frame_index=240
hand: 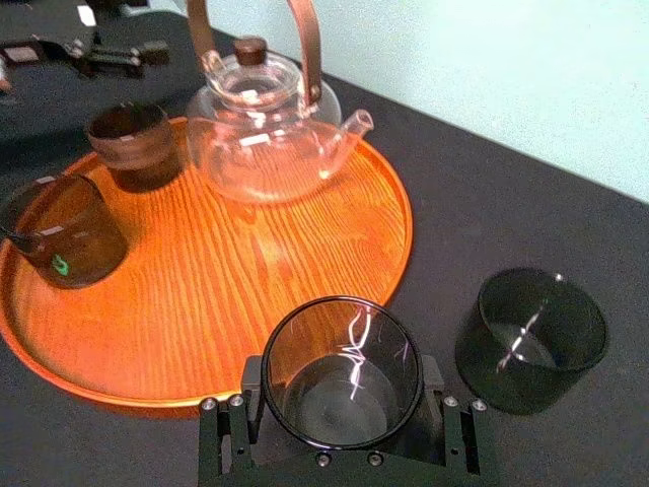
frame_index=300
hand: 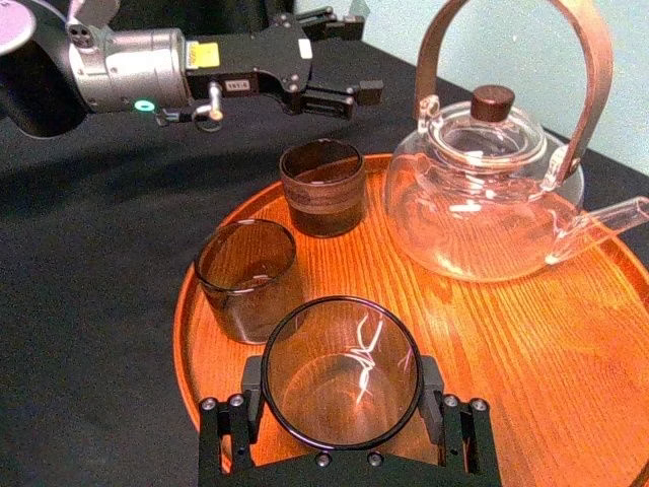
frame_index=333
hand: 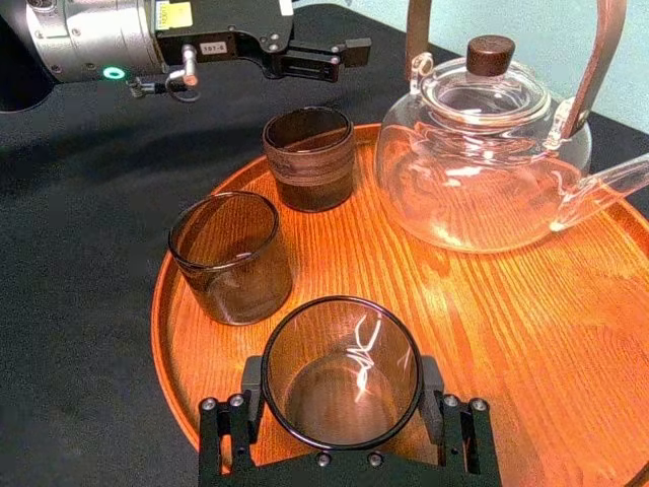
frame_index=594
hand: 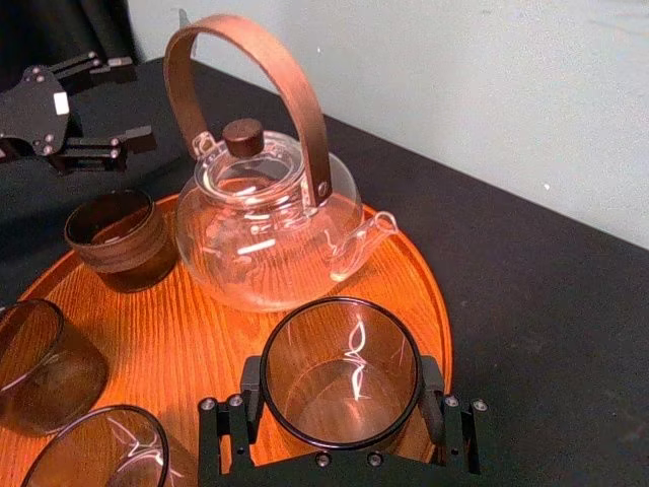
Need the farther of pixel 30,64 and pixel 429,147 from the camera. Pixel 30,64 is more distant.
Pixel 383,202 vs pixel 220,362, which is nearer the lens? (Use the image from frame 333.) Pixel 220,362, by the look of it.
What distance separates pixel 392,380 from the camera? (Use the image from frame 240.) 18.8 cm or so.
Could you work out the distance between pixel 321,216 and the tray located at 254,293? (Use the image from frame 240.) Roughly 9.5 cm.
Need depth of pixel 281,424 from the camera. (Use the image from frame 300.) Roughly 15.9 cm from the viewpoint.
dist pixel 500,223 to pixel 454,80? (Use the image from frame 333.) About 9.5 cm.
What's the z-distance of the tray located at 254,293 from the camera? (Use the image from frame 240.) It's about 29.2 cm away.
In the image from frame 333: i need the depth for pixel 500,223 24.7 cm, roughly.
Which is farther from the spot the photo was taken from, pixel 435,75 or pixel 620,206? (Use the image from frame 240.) Pixel 435,75 is deeper.
